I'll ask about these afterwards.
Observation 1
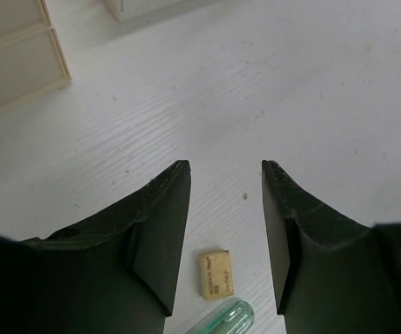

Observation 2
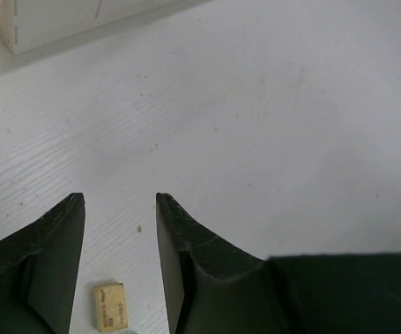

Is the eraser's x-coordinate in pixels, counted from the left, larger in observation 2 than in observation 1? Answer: no
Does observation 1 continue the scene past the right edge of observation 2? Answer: no
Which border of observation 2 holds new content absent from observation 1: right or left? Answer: right
